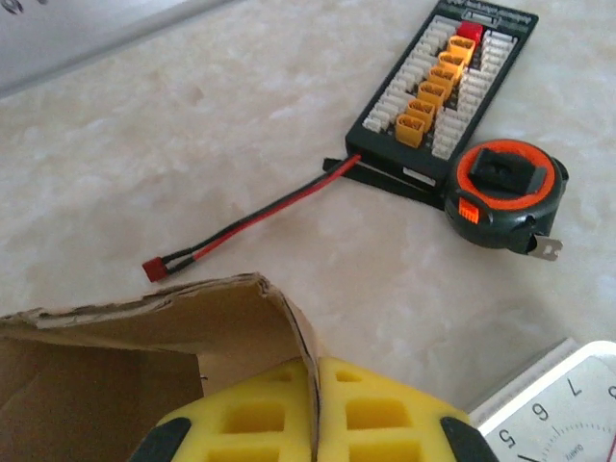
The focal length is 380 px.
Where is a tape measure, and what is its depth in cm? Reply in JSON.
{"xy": [505, 185], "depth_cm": 18.4}
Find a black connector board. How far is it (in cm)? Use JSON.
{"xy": [497, 29], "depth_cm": 24.8}
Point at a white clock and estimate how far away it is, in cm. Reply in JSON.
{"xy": [561, 419], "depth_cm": 15.0}
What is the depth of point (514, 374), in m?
0.180
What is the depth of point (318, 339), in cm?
21.0
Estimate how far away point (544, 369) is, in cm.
15.4
